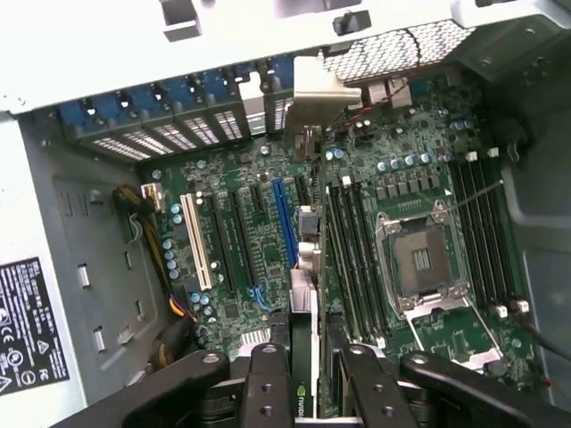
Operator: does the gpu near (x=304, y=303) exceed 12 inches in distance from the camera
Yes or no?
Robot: No
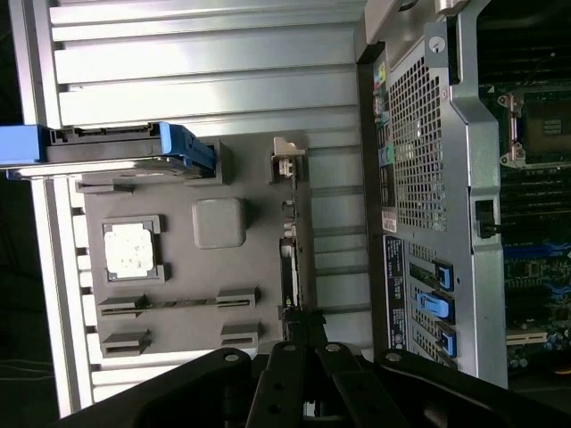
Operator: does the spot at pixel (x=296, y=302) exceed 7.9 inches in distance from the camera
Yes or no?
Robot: Yes
